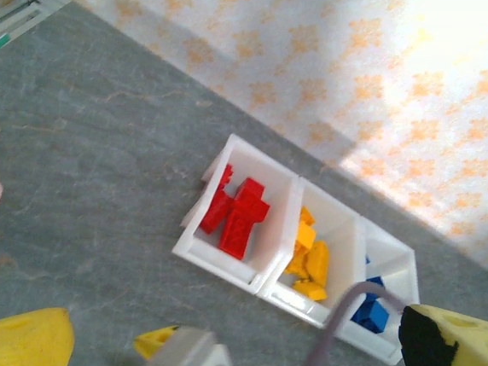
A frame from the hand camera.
Operator: gripper has to go right for the yellow lego near <317, 258>?
A: No
B: Yes
Robot: B
Operator: Is the yellow brick near <312, 290> further left than the gripper is?
A: No
B: Yes
Robot: A
Operator: What forward advance puts the fingertips level with the yellow lego near <317, 258>?
A: 3.9 cm
B: 16.4 cm
C: 33.7 cm
D: 8.0 cm
Robot: C
Operator: How far must the jaws travel forward to reach the level of the yellow brick near <312, 290>?
A: 47.3 cm
B: 29.7 cm
C: 18.6 cm
D: 11.7 cm
Robot: B
